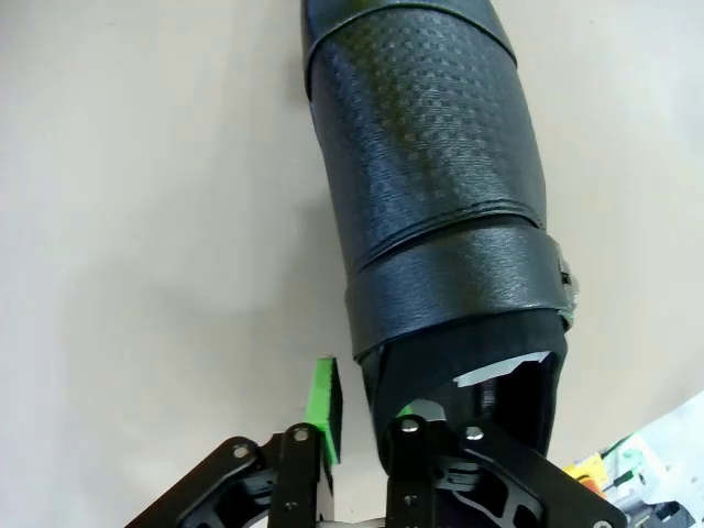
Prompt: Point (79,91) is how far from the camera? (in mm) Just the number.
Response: 146

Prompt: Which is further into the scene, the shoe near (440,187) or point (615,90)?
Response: point (615,90)

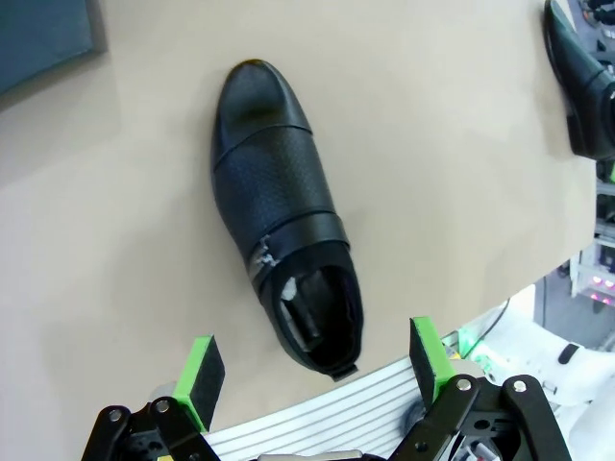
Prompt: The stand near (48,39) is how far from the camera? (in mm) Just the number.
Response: 172

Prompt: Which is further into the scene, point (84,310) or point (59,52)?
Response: point (84,310)

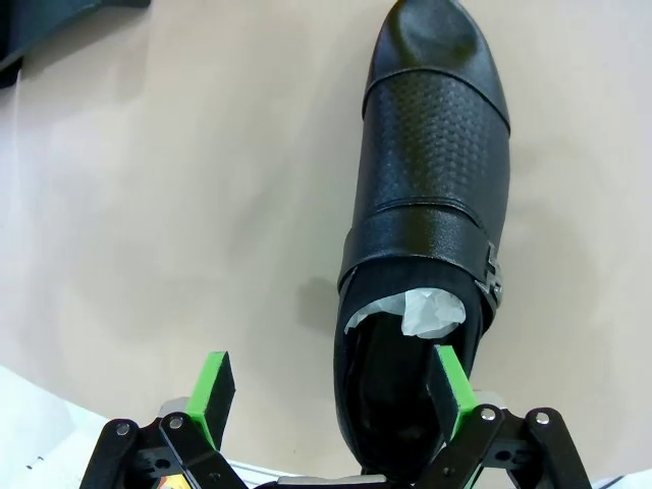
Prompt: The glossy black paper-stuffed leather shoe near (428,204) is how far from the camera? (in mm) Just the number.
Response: 148

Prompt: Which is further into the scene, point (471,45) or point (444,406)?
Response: point (471,45)

